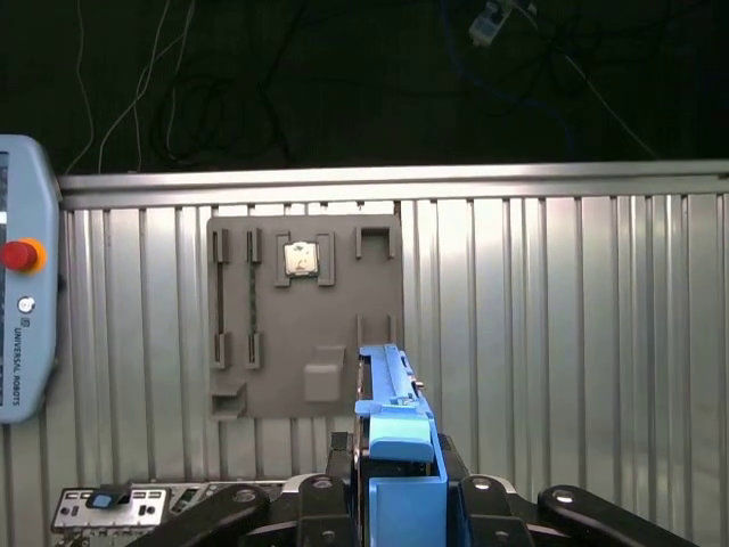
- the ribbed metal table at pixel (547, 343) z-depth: 19.6 inches
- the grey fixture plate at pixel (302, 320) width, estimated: 8.1 inches
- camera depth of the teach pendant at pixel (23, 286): 17.9 inches
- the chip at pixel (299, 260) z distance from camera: 18.6 inches
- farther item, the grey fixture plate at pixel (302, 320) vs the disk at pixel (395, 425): the grey fixture plate
